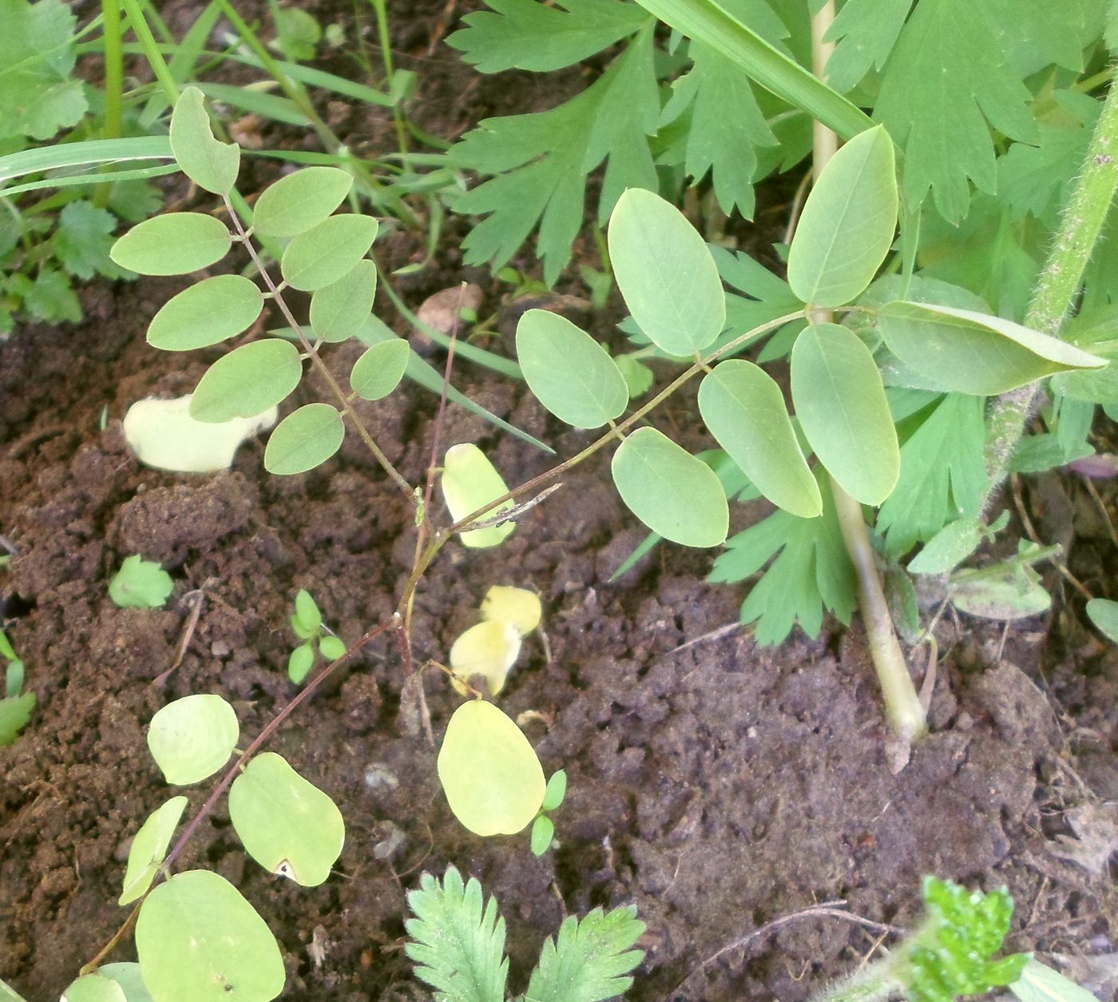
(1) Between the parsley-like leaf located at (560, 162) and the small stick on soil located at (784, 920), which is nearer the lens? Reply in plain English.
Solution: The small stick on soil is closest.
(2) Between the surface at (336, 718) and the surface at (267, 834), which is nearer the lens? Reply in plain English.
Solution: The surface at (267, 834) is closest.
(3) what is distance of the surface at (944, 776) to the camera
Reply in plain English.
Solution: About 23 cm.
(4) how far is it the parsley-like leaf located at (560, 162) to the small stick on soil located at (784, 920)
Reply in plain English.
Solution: The distance is about 15 cm.
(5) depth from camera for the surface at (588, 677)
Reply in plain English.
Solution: Depth: 23 cm.
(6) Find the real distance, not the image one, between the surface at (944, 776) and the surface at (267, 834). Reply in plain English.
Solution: The distance is about 12 cm.
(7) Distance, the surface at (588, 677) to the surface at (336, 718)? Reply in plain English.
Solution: About 5 cm, straight-line.
